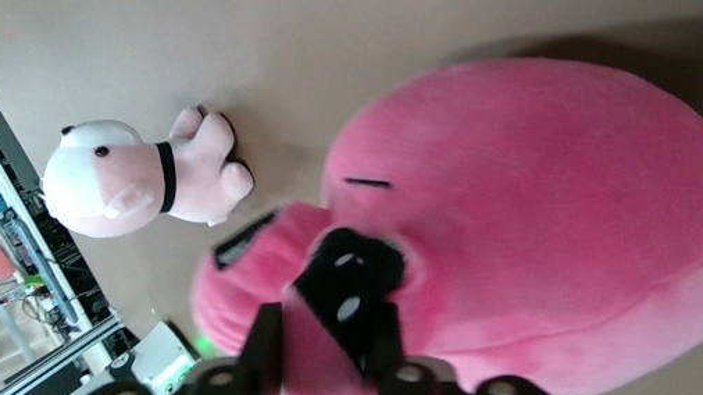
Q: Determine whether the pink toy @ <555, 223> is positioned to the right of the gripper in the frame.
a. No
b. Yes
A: b
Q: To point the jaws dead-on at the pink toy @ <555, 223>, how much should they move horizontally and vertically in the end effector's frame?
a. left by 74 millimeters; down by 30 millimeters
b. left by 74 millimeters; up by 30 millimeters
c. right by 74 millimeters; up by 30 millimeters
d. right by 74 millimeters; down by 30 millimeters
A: c
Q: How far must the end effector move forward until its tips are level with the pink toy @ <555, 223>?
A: 13 millimeters
